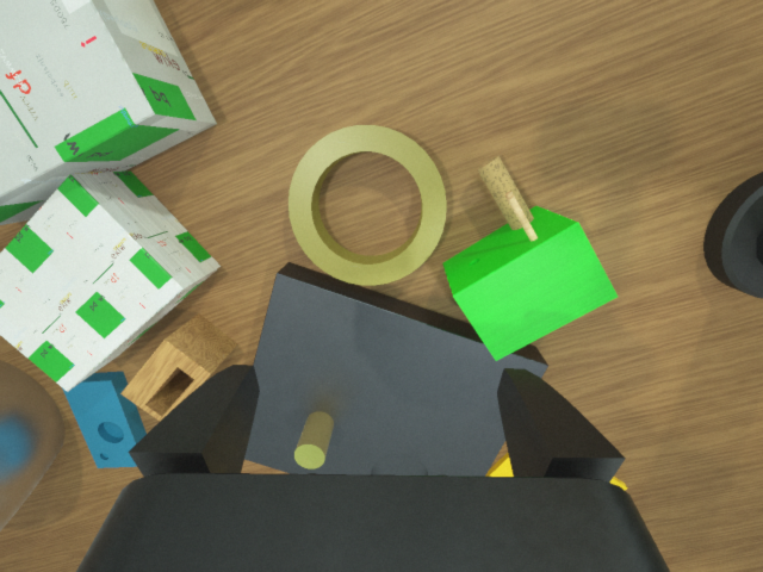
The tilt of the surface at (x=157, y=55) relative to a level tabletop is 90 deg.
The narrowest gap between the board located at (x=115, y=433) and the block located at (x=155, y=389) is 3.7 centimetres.
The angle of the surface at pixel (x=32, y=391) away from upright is 17 deg.
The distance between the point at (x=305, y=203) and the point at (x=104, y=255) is 13.4 centimetres.
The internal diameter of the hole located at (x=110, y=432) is 2.4 centimetres.
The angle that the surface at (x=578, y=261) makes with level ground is 0 deg.
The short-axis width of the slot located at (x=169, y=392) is 1.5 centimetres.
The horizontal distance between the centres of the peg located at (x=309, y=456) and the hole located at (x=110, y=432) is 20.1 centimetres.
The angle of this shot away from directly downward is 20 deg.
